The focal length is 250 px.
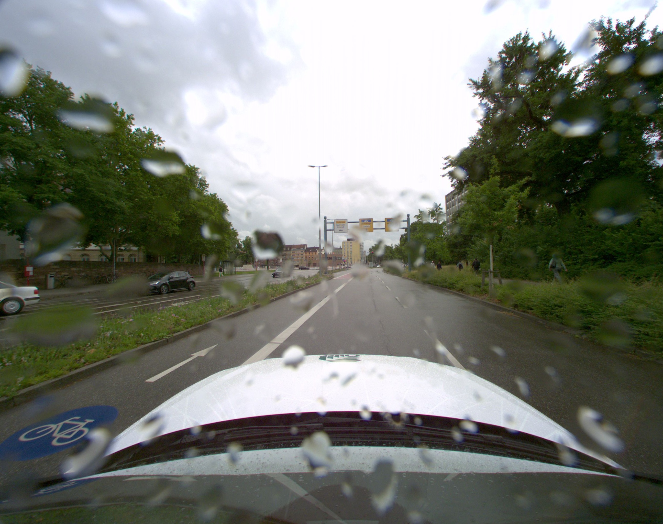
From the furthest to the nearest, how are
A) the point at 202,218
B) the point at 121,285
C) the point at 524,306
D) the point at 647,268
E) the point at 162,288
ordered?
the point at 202,218 → the point at 121,285 → the point at 162,288 → the point at 647,268 → the point at 524,306

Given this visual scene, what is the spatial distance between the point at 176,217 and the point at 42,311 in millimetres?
18499

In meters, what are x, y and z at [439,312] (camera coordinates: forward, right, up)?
(7.72, 3.21, -1.59)

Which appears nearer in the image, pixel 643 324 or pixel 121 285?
pixel 643 324

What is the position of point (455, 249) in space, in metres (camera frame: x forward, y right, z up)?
(42.70, 20.48, 1.95)

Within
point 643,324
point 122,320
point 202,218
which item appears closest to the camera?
point 643,324

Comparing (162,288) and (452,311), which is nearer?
(452,311)

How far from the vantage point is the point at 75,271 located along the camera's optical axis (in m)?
21.7

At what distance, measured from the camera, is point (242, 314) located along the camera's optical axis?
7268 mm

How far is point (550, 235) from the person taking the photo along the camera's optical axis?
52.3 ft

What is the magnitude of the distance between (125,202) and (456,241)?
1718 inches

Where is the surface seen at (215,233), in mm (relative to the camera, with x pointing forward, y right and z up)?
(40691, -19846, 4374)

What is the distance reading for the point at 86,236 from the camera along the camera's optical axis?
23803 millimetres

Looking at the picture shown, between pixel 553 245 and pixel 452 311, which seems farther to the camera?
pixel 553 245

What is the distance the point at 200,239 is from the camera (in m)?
37.6

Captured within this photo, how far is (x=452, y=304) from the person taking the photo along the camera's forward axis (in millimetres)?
9201

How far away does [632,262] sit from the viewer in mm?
10755

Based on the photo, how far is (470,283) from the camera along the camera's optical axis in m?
11.8

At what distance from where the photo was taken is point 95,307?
33.0 feet

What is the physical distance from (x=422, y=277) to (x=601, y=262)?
9.50m

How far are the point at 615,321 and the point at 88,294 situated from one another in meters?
25.7

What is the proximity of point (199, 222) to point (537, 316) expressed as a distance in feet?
112

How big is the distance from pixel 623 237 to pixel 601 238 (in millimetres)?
2558
